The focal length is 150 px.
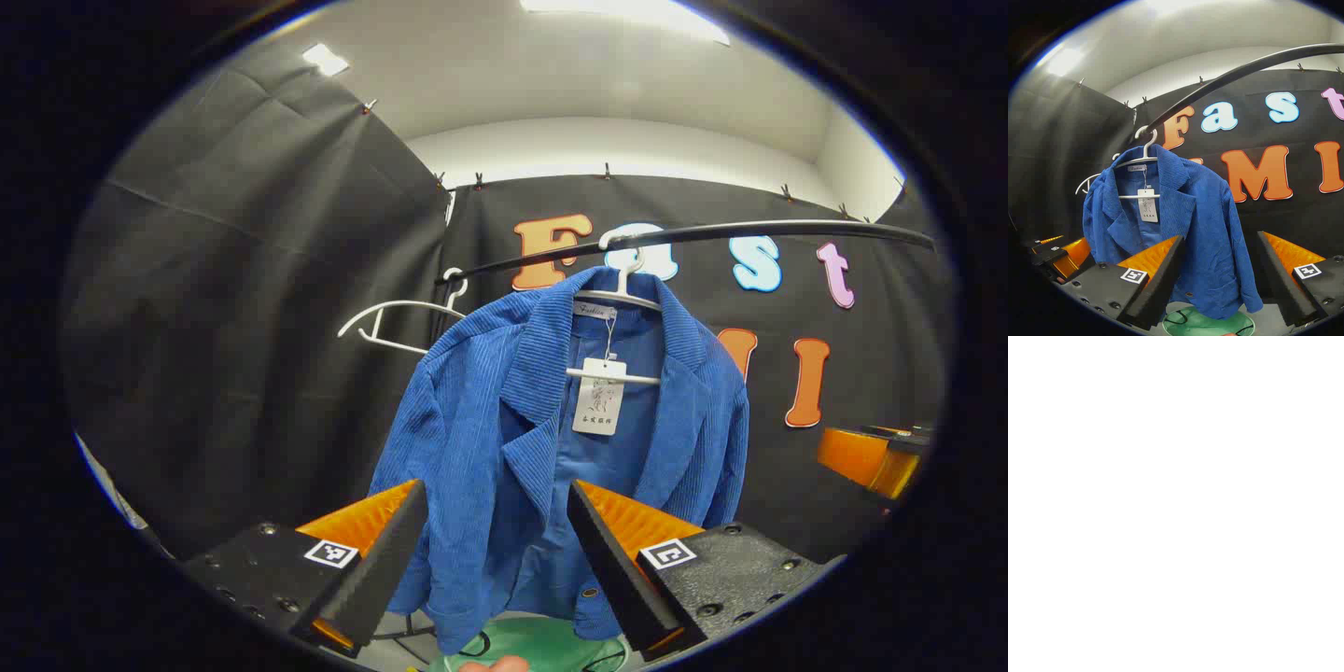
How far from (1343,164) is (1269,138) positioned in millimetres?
501

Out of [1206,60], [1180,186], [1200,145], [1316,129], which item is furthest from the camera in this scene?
[1206,60]

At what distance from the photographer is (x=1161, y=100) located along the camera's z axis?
120.6 centimetres

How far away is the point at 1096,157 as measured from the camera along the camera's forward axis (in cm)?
107.1

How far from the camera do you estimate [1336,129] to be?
45.8 cm

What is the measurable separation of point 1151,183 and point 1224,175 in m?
0.580

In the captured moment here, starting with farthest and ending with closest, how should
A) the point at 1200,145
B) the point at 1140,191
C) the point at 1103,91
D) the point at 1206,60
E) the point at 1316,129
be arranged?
the point at 1103,91
the point at 1206,60
the point at 1200,145
the point at 1316,129
the point at 1140,191

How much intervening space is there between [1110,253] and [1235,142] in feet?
2.882

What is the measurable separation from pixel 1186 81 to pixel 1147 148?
1639mm

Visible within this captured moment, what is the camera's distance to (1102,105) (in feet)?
3.703

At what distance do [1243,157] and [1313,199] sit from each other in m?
0.500

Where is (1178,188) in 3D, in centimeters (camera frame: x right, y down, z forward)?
(0.5, 4.9, 32.3)

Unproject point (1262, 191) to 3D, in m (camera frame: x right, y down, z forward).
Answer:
(0.471, 0.150, 0.716)

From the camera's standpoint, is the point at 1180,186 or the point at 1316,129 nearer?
the point at 1180,186

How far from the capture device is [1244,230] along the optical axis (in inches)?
29.21

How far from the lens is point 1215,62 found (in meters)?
1.524

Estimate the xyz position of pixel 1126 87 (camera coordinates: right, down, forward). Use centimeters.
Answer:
(-88.3, -139.0, 197.4)

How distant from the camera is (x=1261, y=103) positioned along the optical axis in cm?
76.4

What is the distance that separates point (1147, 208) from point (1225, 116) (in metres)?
0.827

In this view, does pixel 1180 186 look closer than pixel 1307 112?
Yes

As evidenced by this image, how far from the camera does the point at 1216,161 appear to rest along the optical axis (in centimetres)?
89.8

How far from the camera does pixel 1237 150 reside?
0.832m
